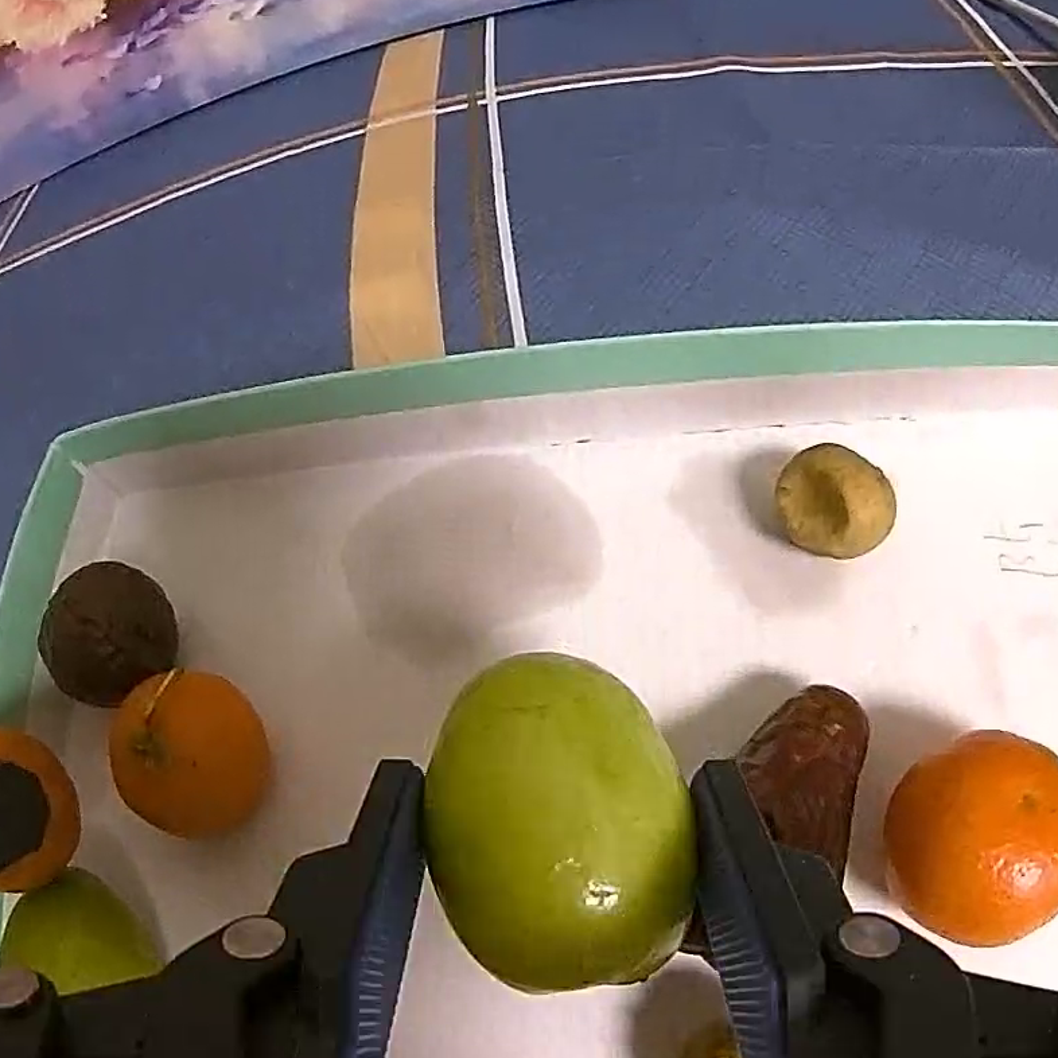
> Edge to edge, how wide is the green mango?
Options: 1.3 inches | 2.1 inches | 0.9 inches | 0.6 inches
1.3 inches
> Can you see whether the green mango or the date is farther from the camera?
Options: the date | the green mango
the date
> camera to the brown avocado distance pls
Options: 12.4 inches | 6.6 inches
6.6 inches
